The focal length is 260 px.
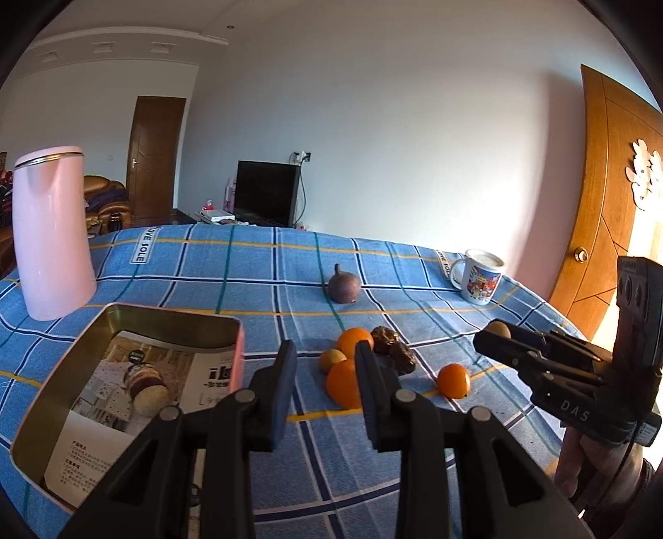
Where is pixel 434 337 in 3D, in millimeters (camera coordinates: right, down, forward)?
(154, 75, 326)

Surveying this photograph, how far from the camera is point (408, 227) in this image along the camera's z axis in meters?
1.303

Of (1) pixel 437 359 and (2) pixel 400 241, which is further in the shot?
(2) pixel 400 241

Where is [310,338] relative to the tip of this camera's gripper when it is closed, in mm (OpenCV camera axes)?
(-16, 28, 153)

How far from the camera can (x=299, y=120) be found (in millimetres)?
1626

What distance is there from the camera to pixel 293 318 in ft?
1.028

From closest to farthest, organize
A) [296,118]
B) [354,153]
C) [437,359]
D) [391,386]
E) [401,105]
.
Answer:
[391,386], [437,359], [401,105], [354,153], [296,118]

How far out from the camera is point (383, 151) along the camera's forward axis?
1.283 metres

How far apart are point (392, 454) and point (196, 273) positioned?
348 mm

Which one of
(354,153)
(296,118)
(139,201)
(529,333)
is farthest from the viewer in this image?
(139,201)

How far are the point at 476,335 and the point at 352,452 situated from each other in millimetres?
124

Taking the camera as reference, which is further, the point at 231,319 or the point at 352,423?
the point at 231,319

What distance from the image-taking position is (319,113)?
149.7 cm

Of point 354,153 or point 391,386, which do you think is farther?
point 354,153

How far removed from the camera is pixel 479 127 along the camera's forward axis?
2.947 feet

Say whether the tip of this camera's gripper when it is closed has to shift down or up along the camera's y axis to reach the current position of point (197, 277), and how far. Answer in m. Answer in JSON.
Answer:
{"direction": "up", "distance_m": 0.044}

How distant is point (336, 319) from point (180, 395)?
213 mm

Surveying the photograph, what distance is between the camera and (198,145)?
2859 millimetres

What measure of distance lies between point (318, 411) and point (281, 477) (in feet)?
0.224

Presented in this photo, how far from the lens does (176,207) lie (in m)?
3.750

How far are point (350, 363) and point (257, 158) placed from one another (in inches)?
89.40

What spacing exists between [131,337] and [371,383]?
0.812 ft

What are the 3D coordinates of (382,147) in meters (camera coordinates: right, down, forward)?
(0.333, -0.780, 1.279)

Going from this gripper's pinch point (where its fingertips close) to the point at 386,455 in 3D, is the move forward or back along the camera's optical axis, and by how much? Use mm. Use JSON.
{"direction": "forward", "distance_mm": 27}

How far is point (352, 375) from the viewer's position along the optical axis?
0.643 feet

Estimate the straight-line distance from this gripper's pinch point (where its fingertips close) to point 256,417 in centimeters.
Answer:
6.4

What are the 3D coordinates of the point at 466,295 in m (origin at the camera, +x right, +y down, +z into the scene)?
(0.303, 0.026, 0.482)
